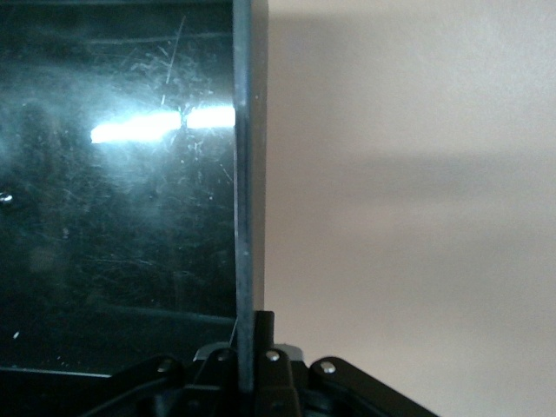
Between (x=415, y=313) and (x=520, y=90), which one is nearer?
(x=520, y=90)

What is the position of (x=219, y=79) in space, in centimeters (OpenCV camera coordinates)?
(-3.1, -6.7, 17.3)

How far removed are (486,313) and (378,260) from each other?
0.097 meters

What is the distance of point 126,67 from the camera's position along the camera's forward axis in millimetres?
175

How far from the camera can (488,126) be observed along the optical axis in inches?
8.69

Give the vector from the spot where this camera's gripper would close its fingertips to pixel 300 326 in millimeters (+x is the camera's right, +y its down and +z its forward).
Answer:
(26, 31, 98)

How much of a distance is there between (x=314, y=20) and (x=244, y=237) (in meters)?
0.166

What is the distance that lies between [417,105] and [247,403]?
198 millimetres

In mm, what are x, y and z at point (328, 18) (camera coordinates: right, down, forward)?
(30, -118, 206)

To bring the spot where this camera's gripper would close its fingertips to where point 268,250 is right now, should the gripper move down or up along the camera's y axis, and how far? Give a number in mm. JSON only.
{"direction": "up", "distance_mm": 30}

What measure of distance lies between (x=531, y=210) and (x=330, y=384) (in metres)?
0.216

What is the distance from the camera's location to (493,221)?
0.779 ft

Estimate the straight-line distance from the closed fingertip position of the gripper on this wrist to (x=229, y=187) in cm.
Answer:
7.8

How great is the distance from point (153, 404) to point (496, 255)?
24.4cm

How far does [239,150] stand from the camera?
3.73 inches

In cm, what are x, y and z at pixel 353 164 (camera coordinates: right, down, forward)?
(5.0, -3.1, 22.9)

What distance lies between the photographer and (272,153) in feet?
0.747

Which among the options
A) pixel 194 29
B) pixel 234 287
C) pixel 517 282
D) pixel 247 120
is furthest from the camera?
pixel 517 282

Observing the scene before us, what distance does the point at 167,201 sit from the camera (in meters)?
0.191

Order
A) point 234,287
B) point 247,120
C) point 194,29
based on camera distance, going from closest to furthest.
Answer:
point 247,120 < point 194,29 < point 234,287

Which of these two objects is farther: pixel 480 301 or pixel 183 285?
pixel 480 301

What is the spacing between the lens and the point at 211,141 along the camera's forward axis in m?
0.181

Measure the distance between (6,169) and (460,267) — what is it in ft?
0.998

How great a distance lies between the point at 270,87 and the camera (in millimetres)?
217

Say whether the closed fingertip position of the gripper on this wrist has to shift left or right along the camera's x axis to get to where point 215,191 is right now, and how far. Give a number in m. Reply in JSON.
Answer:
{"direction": "left", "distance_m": 0.026}

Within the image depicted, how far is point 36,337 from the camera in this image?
0.712ft

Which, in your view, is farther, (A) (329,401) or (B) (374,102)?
(B) (374,102)
